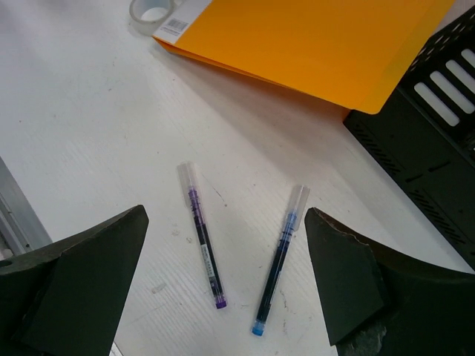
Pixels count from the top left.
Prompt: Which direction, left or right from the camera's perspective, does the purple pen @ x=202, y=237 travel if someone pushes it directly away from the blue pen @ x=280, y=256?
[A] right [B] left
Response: [B] left

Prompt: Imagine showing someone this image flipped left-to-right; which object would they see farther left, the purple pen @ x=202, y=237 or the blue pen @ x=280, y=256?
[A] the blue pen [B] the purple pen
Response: [A] the blue pen

